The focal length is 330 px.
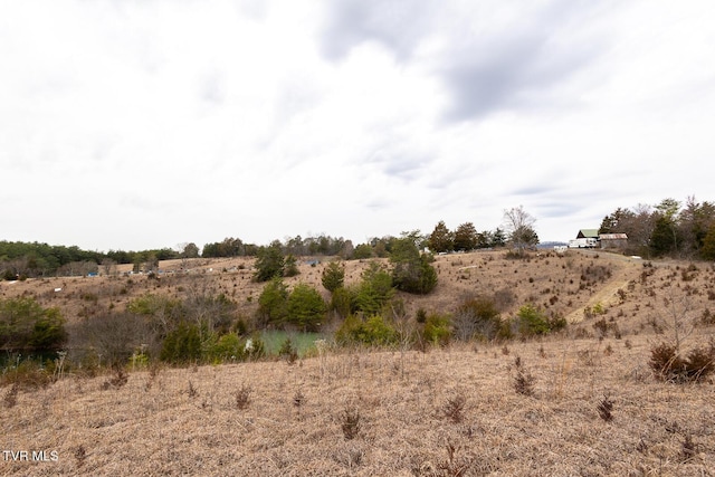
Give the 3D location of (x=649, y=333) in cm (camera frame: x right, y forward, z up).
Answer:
(974, 1089, -317)

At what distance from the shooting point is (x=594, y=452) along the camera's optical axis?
292 centimetres

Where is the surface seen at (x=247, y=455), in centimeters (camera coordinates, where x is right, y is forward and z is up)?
(-110, 327, -217)

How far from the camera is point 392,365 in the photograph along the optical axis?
6.74m

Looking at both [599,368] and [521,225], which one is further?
[521,225]

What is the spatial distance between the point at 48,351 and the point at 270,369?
36003mm

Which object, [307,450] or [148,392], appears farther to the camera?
[148,392]

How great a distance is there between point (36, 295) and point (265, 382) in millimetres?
50044

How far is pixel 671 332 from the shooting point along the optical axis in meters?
9.74

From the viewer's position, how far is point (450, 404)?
4121mm

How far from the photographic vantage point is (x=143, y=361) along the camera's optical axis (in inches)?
463

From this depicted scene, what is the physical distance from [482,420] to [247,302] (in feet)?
127

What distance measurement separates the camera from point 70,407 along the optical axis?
494 centimetres

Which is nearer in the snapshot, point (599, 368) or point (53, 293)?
point (599, 368)

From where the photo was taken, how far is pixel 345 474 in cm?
286

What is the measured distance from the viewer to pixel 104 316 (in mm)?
28562

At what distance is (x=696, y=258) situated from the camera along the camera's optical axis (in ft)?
111

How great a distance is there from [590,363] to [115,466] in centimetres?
717

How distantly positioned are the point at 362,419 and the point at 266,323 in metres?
33.3

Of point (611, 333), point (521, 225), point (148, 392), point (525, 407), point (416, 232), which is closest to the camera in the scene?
point (525, 407)

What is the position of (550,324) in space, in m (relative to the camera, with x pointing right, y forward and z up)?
(10.94, 18.55, -4.89)

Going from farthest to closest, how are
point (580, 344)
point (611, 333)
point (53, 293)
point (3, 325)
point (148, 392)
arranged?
point (53, 293), point (3, 325), point (611, 333), point (580, 344), point (148, 392)

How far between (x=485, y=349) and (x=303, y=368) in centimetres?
495
